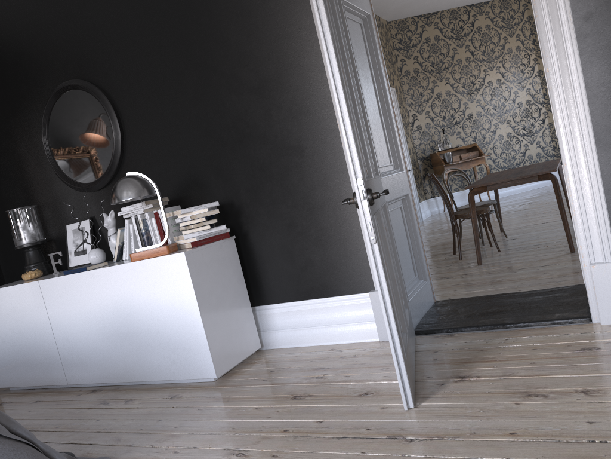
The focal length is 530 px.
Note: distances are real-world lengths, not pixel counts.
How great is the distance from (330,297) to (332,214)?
0.58m

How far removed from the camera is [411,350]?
9.49 feet

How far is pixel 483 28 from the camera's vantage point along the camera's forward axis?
1064 centimetres

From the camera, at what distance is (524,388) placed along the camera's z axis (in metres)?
2.38

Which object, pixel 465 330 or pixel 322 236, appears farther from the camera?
pixel 322 236

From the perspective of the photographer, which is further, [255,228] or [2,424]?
[255,228]

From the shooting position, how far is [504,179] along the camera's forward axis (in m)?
4.86

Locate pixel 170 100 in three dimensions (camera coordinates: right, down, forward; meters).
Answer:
(-1.01, -1.04, 3.96)

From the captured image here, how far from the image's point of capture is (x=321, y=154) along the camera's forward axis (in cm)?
350

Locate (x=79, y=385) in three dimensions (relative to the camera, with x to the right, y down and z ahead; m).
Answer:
(-1.77, 1.13, 4.13)

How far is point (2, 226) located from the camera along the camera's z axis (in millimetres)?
5152

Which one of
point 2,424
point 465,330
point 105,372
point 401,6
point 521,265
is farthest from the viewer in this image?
point 401,6

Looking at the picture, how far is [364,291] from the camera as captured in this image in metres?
3.55

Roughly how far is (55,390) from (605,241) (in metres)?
4.03

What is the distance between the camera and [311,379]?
3109 mm

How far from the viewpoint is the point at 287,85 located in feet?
11.5

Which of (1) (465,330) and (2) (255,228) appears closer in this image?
(1) (465,330)

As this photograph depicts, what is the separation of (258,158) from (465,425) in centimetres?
227

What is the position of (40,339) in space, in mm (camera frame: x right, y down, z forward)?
(-2077, 781, 4151)

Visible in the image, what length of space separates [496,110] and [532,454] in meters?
10.0

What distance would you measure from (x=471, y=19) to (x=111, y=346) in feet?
32.0

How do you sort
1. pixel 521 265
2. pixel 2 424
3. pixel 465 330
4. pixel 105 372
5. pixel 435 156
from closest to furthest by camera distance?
1. pixel 2 424
2. pixel 465 330
3. pixel 105 372
4. pixel 521 265
5. pixel 435 156

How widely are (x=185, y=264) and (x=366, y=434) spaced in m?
1.61
